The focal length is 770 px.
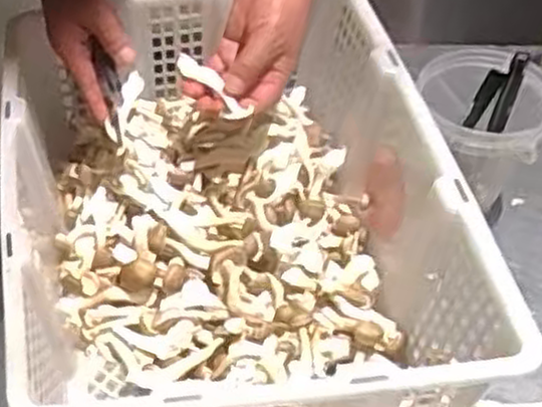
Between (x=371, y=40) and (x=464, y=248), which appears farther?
(x=371, y=40)

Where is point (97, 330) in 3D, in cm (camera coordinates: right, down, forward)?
(-16.1, 11.8, 69.7)

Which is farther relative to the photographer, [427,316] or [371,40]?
[371,40]

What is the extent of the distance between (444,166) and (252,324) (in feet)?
0.65

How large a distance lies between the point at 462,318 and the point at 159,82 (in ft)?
1.44

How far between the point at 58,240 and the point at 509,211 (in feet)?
1.52

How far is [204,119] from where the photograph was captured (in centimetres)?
83.6

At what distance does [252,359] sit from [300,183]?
224 mm

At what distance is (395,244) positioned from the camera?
0.78 m

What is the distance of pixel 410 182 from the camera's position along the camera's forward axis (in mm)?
792

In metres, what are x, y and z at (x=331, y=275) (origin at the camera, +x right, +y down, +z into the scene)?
(0.053, 0.071, 0.771)

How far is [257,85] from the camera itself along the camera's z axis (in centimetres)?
76.8

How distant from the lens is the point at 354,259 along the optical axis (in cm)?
77.4

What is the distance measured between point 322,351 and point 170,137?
28.4 cm

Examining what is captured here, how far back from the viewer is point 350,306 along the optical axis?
725mm

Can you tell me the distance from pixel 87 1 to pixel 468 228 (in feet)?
1.25

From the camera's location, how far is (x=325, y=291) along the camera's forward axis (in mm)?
742

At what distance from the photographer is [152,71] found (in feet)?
2.90

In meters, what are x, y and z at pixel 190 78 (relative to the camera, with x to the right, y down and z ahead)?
(-0.081, -0.119, 0.760)

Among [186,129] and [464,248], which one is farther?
[186,129]

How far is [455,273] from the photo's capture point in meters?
0.64
